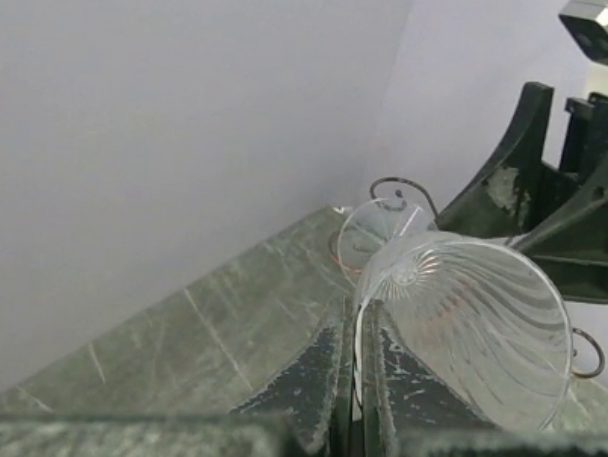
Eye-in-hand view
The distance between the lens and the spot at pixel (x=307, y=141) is 892 mm.
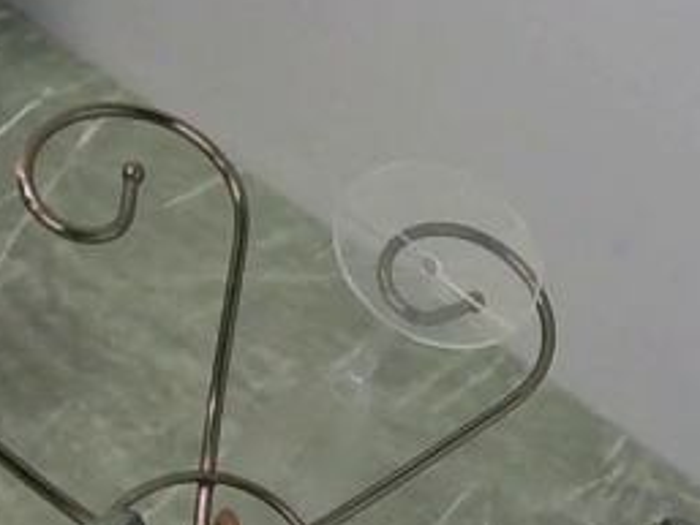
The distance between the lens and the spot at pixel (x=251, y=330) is 661 mm.
